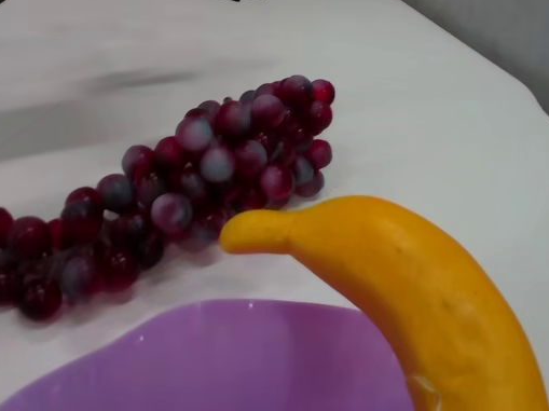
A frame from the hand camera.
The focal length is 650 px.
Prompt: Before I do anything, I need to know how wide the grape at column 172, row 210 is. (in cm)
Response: Around 1.9 cm, I'd say.

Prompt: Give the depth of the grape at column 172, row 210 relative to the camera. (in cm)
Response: Its depth is about 31.7 cm.

